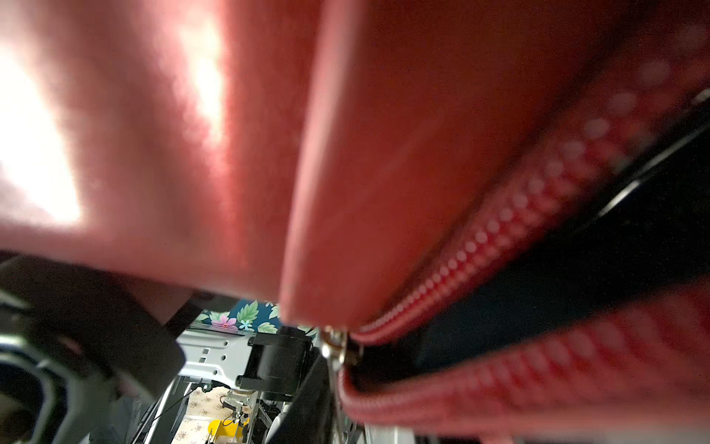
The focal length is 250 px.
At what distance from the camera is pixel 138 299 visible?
7.3 centimetres

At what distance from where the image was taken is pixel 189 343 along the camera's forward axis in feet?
1.226

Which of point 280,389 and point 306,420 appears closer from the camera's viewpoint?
point 306,420

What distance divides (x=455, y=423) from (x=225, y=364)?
1.388 feet

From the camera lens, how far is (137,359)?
0.069 metres

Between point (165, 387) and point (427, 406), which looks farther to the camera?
point (165, 387)

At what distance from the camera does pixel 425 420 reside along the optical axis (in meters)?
0.048

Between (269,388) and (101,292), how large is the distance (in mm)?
356

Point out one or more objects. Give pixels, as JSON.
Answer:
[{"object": "luggage", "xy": [384, 154]}]

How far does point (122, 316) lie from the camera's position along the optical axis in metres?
0.069

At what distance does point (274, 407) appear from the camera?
353mm

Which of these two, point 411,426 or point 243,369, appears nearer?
point 411,426

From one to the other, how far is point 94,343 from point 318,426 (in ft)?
0.200

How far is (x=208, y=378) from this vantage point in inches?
13.87

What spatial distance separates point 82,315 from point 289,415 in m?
0.058

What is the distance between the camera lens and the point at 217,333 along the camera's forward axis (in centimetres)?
39.0

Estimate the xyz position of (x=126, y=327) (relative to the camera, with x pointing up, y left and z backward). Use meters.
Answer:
(-0.030, 0.068, -0.069)

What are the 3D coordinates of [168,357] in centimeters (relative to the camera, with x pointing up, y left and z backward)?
(-4.1, 6.1, -7.5)
